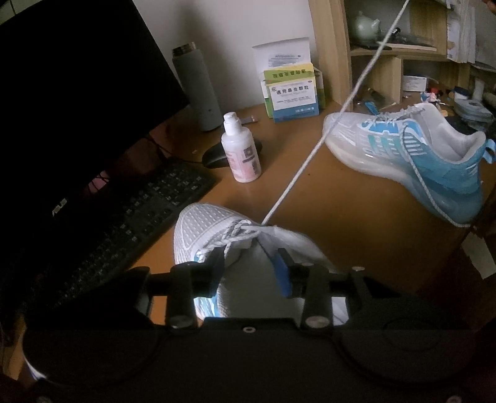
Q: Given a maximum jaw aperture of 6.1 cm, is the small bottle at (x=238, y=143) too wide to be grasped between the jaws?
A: nope
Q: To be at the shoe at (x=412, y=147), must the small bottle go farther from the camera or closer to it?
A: closer
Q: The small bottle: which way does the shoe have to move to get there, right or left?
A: left
